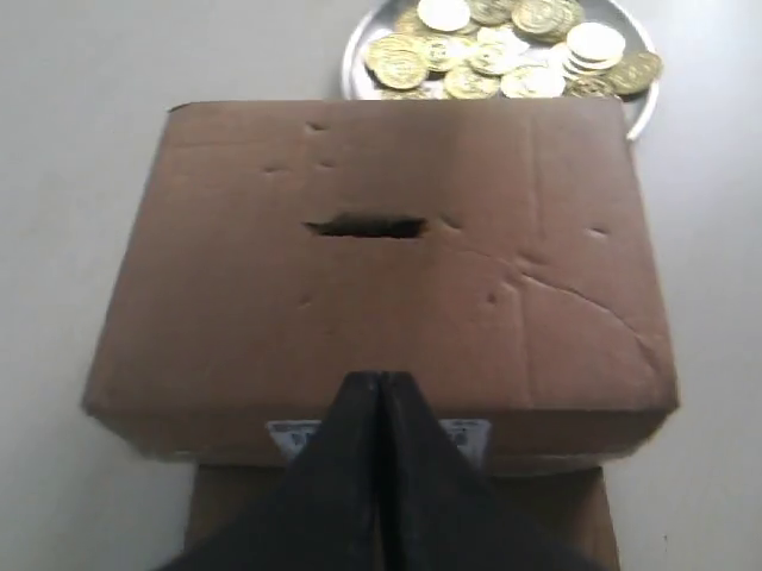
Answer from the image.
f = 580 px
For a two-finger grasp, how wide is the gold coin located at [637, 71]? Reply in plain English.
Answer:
Measured across, the gold coin located at [637, 71] comes to 36 millimeters.
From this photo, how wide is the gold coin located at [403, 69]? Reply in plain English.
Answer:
Width-wise, the gold coin located at [403, 69] comes in at 36 millimeters.
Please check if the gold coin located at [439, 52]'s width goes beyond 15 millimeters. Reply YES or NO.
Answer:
YES
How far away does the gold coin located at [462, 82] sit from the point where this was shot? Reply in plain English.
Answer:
Relative to the camera, the gold coin located at [462, 82] sits at a depth of 399 millimeters.
